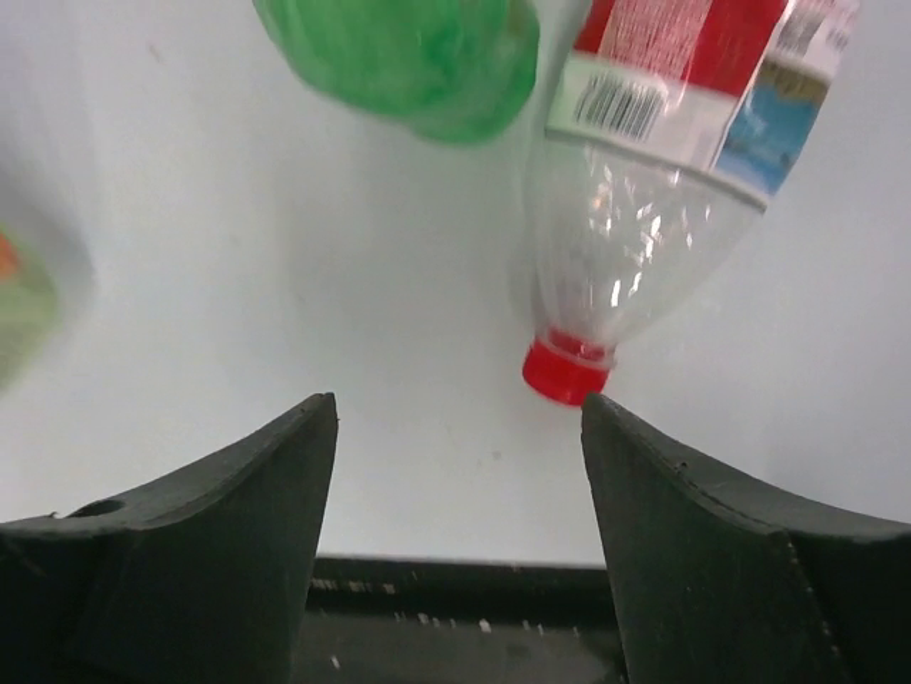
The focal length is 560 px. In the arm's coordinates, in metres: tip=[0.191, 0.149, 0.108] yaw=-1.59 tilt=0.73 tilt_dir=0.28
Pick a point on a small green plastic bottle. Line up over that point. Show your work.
Small green plastic bottle: pixel (447, 67)
Going straight down, the gripper lands at: (515, 341)
Offset right in the image ≈ 0.001 m
Offset up in the image ≈ 0.082 m
Image right, in the arm's axes = (cos(yaw), sin(yaw)) = (cos(-1.59), sin(-1.59)) = (-0.019, -1.000)
Image up, in the arm's axes = (-sin(yaw), cos(yaw)) = (1.000, -0.019)
Move = offset right × image right + offset up × image up = 0.001 × (-0.019, -1.000) + 0.082 × (1.000, -0.019) = (0.082, -0.003) m
Goal = tip + move = (0.191, 0.149) + (0.082, -0.003) = (0.273, 0.146) m
Length of the move = √(0.082² + (-0.003)²) = 0.082 m
Lined up to begin with (within 0.02 m)? 0.082 ≥ 0.02, so no
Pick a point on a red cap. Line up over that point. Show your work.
Red cap: pixel (564, 376)
Going straight down, the gripper lands at: (515, 341)
Offset right in the image ≈ 0.023 m
Offset up in the image ≈ -0.006 m
Image right, in the arm's axes = (cos(yaw), sin(yaw)) = (cos(-1.59), sin(-1.59)) = (-0.019, -1.000)
Image up, in the arm's axes = (-sin(yaw), cos(yaw)) = (1.000, -0.019)
Move = offset right × image right + offset up × image up = 0.023 × (-0.019, -1.000) + (-0.006) × (1.000, -0.019) = (-0.006, -0.023) m
Goal = tip + move = (0.191, 0.149) + (-0.006, -0.023) = (0.185, 0.126) m
Length of the move = √((-0.006)² + (-0.023)²) = 0.024 m
Lined up to begin with (within 0.02 m)? 0.024 ≥ 0.02, so no
